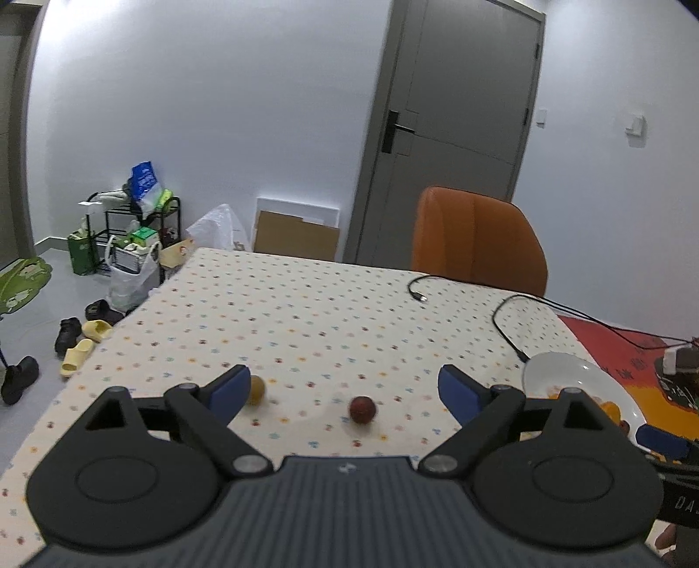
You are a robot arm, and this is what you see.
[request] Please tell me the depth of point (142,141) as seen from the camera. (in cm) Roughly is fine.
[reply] The camera is 150 centimeters from point (142,141).
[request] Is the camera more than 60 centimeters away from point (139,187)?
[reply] yes
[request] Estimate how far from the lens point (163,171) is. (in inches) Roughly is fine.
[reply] Depth: 63 inches.
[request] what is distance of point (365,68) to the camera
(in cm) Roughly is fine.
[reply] I'd say 138 centimeters.
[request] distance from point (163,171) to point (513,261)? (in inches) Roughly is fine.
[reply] It comes to 72 inches.
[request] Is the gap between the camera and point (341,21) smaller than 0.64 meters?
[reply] no
